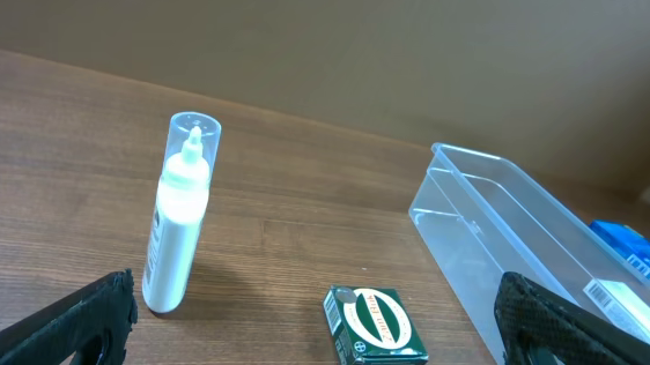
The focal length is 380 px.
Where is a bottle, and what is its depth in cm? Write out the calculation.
Location: (182, 201)
Opposite edges: (155, 208), (203, 217)
Size in pixels = √((203 − 155)² + (217 − 208)²) = 49 px
Physical size ≈ 2.8 cm
Distance from the camera = focal length × physical size ÷ size in pixels = 380 × 2.8 ÷ 49 = 21.7 cm
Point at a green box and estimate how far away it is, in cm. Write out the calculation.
Location: (369, 322)
Opposite edges: (329, 325), (412, 325)
Size in pixels = 412 − 329 = 83 px
Physical size ≈ 6.5 cm
Distance from the camera = focal length × physical size ÷ size in pixels = 380 × 6.5 ÷ 83 = 29.8 cm
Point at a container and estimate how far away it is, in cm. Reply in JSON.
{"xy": [495, 225], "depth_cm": 34.9}
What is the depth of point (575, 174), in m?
0.827
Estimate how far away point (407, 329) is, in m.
0.287
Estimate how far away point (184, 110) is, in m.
0.529
